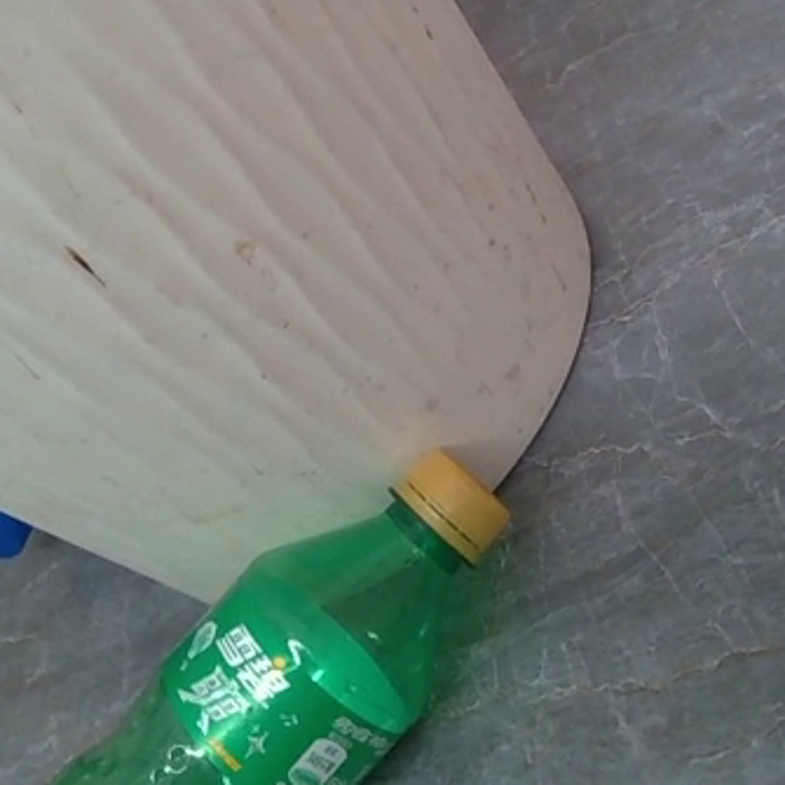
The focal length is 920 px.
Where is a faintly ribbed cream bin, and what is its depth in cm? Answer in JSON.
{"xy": [134, 261], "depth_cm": 19.7}
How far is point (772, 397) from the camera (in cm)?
25.5
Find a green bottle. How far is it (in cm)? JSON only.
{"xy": [298, 683], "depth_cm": 22.2}
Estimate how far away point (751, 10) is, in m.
0.37
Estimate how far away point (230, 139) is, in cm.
19.9
